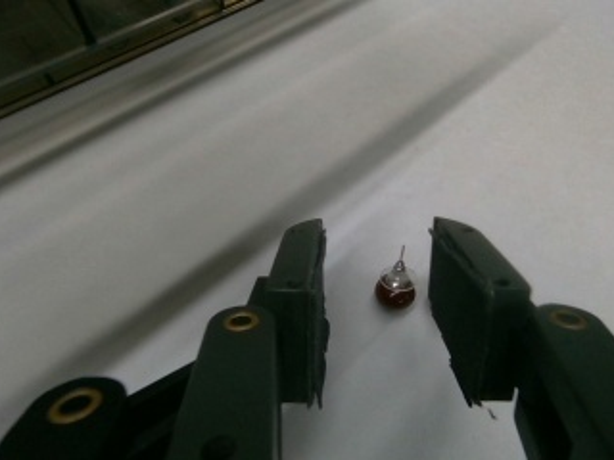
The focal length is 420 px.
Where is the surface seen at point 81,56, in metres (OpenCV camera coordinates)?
(-0.079, -0.061, 0.151)

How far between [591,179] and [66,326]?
0.592 ft

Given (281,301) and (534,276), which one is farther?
(534,276)

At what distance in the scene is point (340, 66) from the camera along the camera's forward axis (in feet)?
0.559

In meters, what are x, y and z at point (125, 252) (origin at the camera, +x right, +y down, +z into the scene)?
(-0.054, 0.007, 0.128)

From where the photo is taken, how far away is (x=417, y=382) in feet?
0.369

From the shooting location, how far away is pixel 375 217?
13.7 centimetres

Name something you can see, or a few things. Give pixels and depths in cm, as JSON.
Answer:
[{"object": "thin metal pin", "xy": [398, 288], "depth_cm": 12.3}]

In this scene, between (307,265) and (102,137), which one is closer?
(307,265)

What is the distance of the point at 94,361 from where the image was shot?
11.3cm

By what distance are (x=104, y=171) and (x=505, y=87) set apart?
6.22 inches

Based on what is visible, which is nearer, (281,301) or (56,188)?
(281,301)

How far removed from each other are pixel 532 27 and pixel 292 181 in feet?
0.475

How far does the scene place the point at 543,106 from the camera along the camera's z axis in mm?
165

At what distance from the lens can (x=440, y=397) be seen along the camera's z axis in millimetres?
111

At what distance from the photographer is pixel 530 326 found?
0.224 feet

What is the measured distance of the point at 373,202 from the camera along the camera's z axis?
0.459 feet
